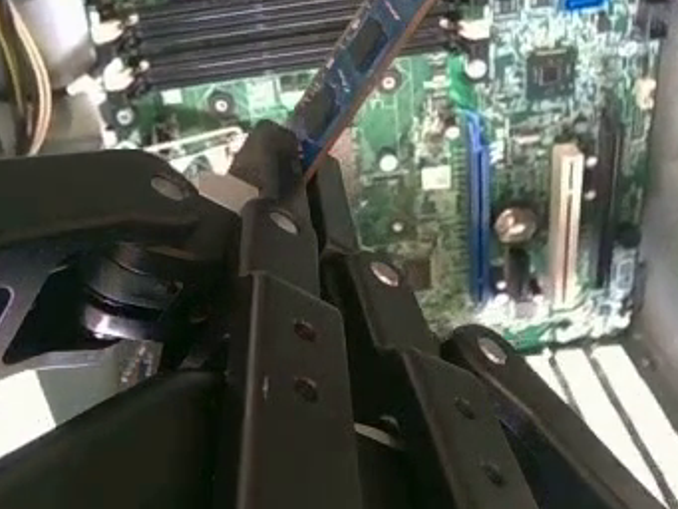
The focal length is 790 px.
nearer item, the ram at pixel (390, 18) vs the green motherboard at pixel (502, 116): The ram.
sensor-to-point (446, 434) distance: 3.4 inches.
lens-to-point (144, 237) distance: 4.1 inches.
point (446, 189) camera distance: 15.0 inches.
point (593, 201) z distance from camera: 15.1 inches.
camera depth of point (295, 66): 13.1 inches.
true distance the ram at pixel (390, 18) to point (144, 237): 2.6 inches.
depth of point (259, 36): 12.8 inches.
